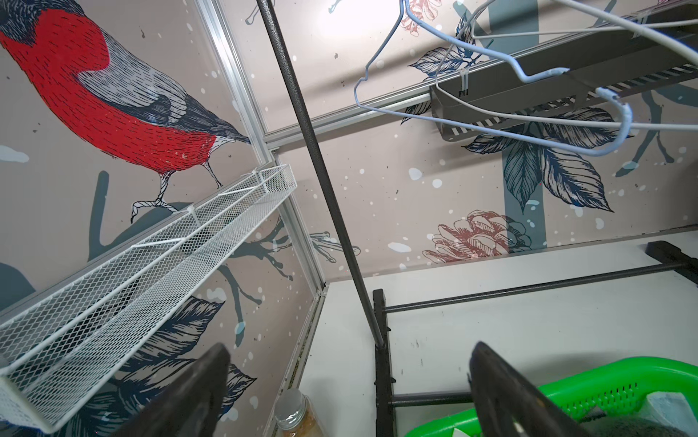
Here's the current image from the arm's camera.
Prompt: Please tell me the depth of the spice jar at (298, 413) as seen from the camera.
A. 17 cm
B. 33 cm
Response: B

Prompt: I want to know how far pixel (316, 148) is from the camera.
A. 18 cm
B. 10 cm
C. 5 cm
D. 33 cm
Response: D

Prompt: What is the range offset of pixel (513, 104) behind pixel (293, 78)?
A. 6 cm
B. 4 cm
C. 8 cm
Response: C

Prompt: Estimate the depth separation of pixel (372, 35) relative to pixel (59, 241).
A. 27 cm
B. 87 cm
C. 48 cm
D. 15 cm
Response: A

